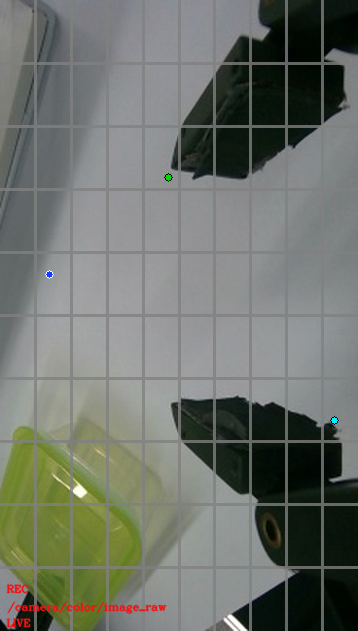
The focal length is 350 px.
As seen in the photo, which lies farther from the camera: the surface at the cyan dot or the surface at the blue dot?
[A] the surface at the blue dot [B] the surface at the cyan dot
A
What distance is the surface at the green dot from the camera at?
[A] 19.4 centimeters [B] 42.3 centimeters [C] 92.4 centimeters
A
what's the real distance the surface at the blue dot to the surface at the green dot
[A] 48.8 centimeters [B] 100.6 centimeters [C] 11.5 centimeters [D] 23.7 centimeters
C
